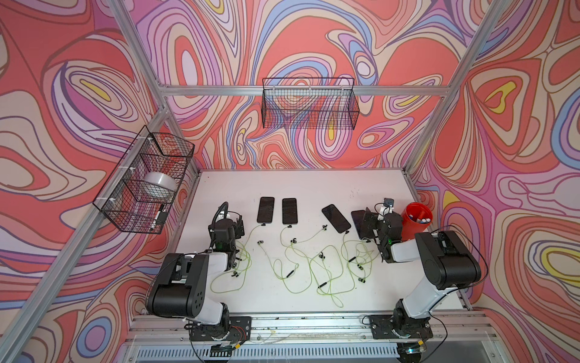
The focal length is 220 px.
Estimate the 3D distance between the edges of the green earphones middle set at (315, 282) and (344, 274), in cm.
12.1
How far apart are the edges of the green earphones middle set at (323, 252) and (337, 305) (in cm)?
19.9
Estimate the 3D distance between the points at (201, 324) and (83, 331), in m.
0.30
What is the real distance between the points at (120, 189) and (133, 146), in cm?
18.2
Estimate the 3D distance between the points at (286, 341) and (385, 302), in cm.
38.3
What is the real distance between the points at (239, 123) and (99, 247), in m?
0.71
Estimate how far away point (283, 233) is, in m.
0.99
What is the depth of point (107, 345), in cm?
66.3
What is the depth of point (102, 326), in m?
0.65
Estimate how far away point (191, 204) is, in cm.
108.6
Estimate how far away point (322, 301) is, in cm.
80.8
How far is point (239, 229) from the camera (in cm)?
86.4
